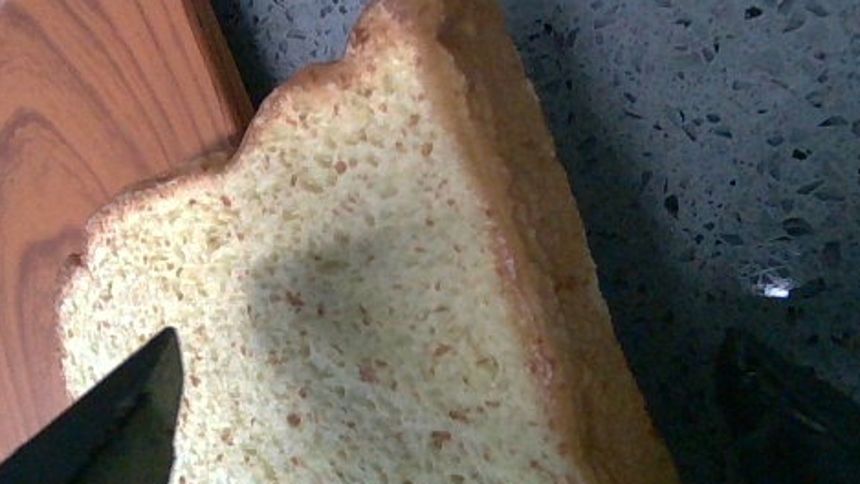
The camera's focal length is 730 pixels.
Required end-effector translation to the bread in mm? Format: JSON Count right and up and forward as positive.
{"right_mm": -2, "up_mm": -6, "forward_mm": -10}
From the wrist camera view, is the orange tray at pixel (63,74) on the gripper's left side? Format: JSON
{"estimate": true}
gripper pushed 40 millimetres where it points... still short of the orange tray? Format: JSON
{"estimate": true}
